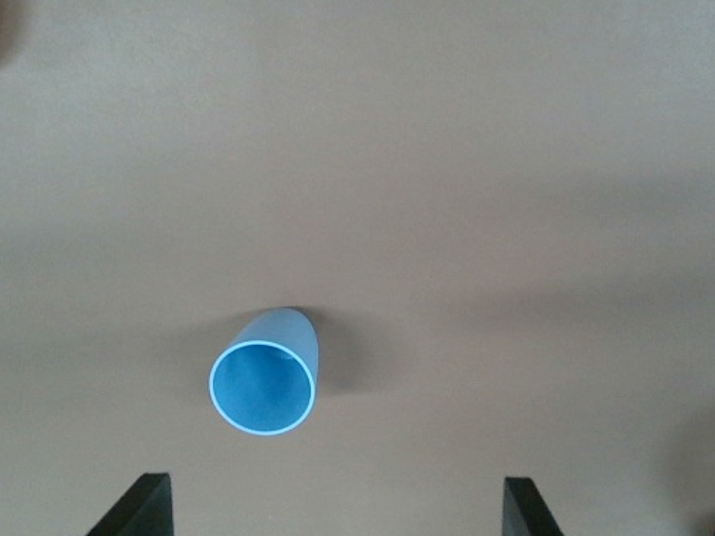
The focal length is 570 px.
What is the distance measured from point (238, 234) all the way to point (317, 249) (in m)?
0.069

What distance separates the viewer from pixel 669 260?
483 mm

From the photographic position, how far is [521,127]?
459mm

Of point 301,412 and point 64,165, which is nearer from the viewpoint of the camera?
point 301,412

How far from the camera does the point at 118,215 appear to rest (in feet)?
1.632

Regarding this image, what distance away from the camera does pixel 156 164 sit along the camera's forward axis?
1.585 ft

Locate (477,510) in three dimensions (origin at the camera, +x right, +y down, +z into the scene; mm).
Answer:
(124, 249, 567)

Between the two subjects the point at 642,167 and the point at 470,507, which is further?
the point at 470,507

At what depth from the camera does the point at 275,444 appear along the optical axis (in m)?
0.555

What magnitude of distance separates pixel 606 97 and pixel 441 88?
13.3 cm

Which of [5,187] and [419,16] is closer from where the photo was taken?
[419,16]

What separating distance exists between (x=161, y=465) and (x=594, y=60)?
54.4 cm

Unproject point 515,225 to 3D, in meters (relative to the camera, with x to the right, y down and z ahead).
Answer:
(0.136, -0.036, 0.481)

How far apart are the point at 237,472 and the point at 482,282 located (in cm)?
31.0

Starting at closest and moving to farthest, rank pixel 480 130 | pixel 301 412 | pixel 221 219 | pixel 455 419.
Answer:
pixel 301 412 < pixel 480 130 < pixel 221 219 < pixel 455 419

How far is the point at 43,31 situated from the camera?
45.8 centimetres

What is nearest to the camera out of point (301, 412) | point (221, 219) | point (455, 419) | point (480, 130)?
point (301, 412)

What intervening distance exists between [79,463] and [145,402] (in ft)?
0.343

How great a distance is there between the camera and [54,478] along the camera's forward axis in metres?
0.580

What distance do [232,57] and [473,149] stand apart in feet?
0.678

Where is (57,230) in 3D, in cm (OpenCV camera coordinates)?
(-26.2, -3.3, 50.4)

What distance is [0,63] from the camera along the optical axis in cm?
46.7

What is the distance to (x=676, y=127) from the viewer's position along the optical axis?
452 millimetres
